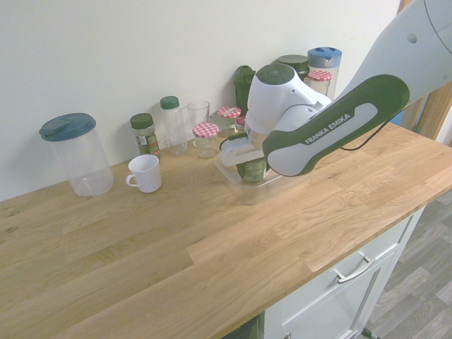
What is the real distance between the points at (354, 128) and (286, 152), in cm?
11.5
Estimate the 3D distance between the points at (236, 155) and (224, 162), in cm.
3.4
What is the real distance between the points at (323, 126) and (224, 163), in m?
0.312
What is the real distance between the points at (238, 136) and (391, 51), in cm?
34.8
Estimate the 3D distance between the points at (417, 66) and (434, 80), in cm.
3.1
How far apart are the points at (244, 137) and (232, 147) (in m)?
0.035
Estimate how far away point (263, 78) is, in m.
0.502
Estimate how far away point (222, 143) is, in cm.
63.0
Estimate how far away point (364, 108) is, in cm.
36.1
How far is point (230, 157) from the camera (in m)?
0.661
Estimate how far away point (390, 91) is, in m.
0.335
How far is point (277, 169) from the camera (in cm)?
49.8
